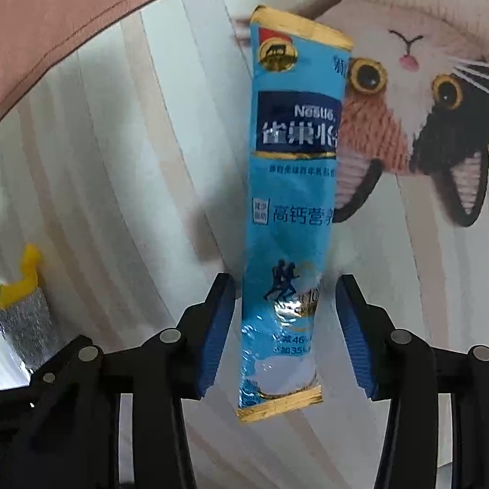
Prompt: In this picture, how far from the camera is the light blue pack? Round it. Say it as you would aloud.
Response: Seven centimetres.

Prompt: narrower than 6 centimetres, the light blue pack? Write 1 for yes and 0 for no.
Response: 1

